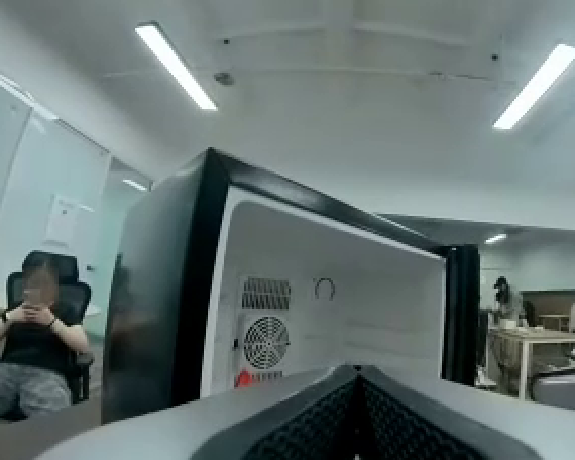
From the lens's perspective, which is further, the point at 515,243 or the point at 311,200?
the point at 515,243

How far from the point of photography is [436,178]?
353.3 cm

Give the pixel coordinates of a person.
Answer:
[33,331]

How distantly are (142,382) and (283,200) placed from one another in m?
0.200

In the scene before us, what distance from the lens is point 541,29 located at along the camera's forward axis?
6.455 ft

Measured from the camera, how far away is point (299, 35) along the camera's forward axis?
3.026 m

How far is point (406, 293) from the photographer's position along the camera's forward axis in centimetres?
48.3

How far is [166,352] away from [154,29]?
8.756ft

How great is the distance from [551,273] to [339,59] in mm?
4323

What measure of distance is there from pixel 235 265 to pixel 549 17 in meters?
3.457

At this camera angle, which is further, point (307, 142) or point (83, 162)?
point (307, 142)

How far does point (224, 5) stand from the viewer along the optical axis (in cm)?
275.3

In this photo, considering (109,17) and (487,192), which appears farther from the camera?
(487,192)

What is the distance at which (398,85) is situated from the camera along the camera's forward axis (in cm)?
331.5

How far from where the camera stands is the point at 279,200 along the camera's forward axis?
258mm

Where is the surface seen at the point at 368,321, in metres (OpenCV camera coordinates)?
(0.143, 0.170, 0.532)

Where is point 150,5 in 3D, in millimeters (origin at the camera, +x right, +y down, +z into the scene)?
(-1452, -2185, 2582)

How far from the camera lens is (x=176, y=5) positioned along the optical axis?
8.472 ft
